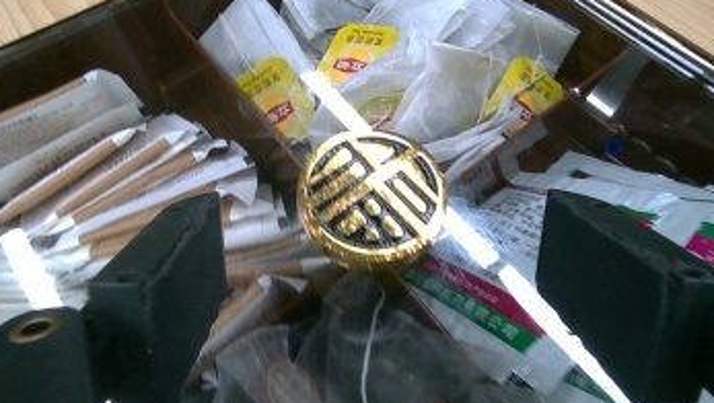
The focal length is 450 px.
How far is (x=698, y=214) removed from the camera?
0.134m

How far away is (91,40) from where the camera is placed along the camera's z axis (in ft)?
0.506

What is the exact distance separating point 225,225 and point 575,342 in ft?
0.336

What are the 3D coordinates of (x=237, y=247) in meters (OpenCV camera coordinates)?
(-0.033, 0.013, 0.125)

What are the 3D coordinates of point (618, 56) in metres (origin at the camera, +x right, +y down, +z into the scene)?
(0.091, -0.051, 0.156)

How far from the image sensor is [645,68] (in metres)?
0.162

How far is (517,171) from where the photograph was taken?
7.27 inches

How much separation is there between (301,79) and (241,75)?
24mm

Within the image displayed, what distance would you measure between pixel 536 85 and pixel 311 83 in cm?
8.9

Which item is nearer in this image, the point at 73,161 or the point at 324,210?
the point at 324,210

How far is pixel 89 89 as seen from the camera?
0.151 m

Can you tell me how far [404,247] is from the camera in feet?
0.297

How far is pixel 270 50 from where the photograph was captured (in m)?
0.168

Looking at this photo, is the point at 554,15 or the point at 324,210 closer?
the point at 324,210

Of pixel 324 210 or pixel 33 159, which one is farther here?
pixel 33 159

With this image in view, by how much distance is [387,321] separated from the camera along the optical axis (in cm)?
11.5

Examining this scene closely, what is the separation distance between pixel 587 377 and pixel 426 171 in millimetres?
68
